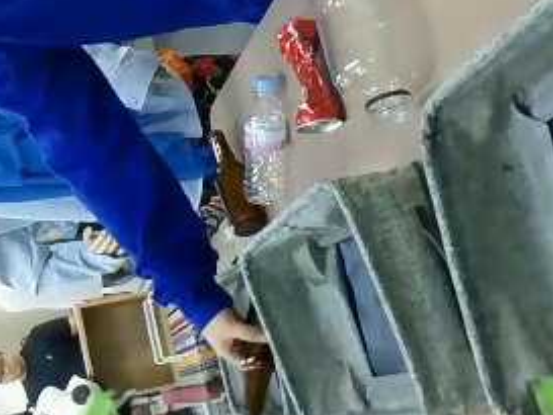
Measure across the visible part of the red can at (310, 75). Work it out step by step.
True size ≈ 12.6 cm
Edge pixels: (299, 19), (322, 130)
Apparent size = √((322 − 299)² + (130 − 19)²) = 113 px
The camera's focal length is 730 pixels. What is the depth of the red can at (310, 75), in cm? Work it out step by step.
Distance = focal length × true size / apparent size = 730 × 12.6 / 113 = 81.4 cm
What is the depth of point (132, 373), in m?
2.517
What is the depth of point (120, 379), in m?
2.500
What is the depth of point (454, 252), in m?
0.471
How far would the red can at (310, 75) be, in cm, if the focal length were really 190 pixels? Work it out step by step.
Distance = focal length × true size / apparent size = 190 × 12.6 / 113 = 21.2 cm
